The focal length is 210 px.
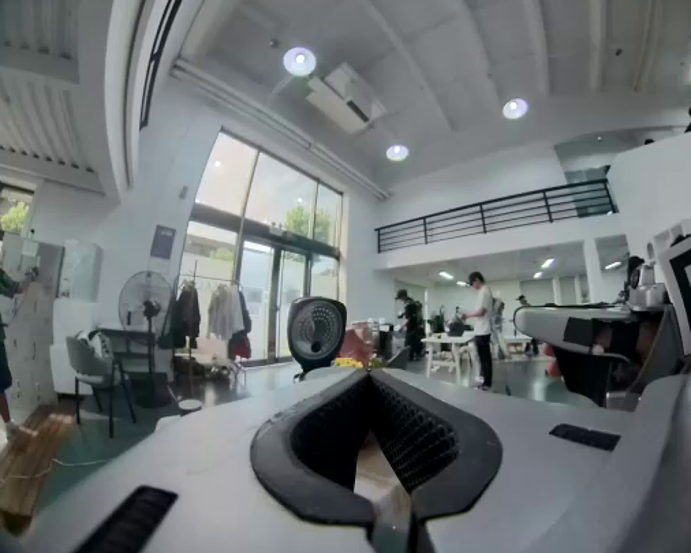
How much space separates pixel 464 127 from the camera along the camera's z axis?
4110 millimetres

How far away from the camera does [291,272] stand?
427.4 centimetres

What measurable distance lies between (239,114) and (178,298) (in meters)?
3.371

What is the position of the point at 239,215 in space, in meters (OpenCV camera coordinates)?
(-1.946, -1.104, 3.523)

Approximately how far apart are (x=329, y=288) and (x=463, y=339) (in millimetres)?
3297

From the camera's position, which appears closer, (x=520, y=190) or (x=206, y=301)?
(x=206, y=301)

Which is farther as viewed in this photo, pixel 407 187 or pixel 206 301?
pixel 407 187

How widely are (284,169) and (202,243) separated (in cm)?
242.5

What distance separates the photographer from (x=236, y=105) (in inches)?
112.45

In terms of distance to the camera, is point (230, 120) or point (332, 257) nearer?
point (230, 120)

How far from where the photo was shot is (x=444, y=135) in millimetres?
4495

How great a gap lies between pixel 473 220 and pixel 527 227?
1213 mm

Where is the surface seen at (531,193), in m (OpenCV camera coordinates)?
(3.950, -1.773, 3.228)

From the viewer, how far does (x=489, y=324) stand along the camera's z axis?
242.5 cm

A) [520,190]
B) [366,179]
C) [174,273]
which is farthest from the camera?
[366,179]

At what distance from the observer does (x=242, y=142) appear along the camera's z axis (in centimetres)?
353.4

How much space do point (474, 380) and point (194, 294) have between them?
13.850ft

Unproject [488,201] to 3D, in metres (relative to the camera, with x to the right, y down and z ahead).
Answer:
(3.212, -1.702, 3.897)

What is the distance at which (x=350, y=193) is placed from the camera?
5.428 m

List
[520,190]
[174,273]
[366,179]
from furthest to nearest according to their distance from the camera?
[366,179], [520,190], [174,273]

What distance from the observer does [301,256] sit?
14.696ft

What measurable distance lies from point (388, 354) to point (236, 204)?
436.0 cm

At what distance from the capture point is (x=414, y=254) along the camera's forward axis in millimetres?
5085
